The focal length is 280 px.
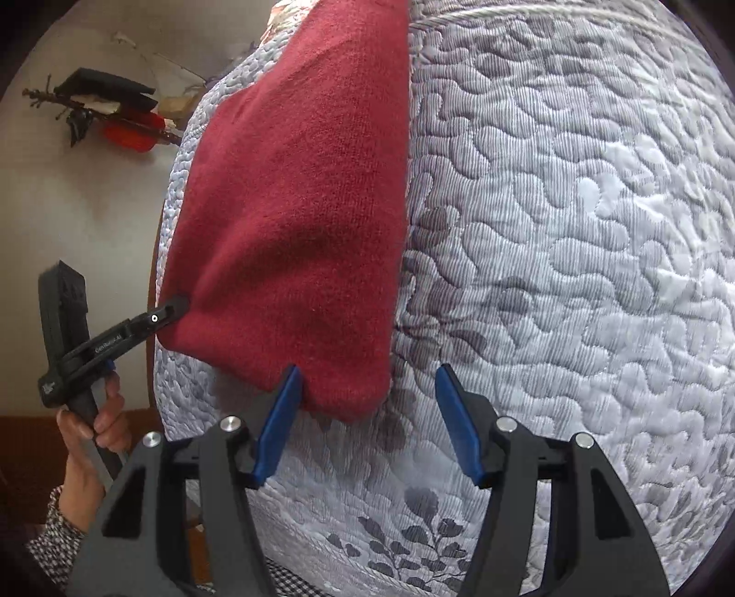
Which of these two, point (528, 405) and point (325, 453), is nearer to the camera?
point (528, 405)

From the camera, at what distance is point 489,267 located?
5.52 inches

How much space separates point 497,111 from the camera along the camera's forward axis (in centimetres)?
13.6

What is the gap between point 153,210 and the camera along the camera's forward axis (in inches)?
64.61

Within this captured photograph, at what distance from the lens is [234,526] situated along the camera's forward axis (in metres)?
0.04

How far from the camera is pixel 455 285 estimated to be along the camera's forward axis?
15.1 cm

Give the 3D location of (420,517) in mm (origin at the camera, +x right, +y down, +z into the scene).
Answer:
(38, 160, 163)

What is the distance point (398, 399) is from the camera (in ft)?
0.56

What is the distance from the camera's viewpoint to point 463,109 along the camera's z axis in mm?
146

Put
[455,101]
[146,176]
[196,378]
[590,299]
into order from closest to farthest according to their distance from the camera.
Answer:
1. [590,299]
2. [455,101]
3. [196,378]
4. [146,176]

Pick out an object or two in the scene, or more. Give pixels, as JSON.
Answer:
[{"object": "pale wall", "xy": [92, 193]}, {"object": "patterned sleeve", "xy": [55, 537]}]

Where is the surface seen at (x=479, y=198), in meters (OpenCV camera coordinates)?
(0.062, -0.059, 0.144)

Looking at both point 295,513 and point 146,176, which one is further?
point 146,176

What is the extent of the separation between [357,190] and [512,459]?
12.1 centimetres

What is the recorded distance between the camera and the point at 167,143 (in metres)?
1.38

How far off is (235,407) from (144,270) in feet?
7.14

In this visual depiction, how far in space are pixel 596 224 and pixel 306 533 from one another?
1.194 ft

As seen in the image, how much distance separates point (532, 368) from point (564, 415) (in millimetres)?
34
